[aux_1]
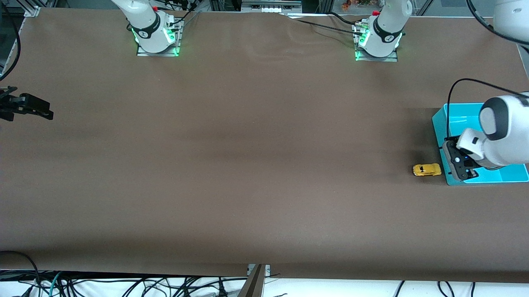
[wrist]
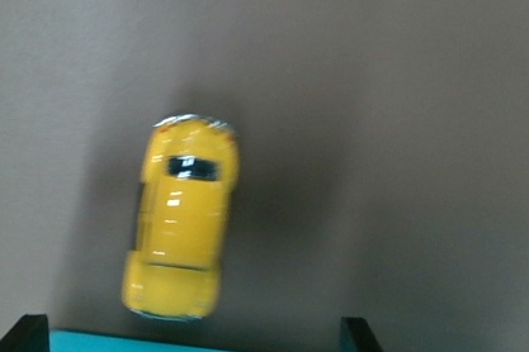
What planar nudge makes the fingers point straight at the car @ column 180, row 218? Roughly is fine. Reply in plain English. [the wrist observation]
Adjust 11 millimeters left and 21 millimeters up.
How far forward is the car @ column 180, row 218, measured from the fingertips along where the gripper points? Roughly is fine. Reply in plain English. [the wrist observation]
The car @ column 180, row 218: 66 millimeters.
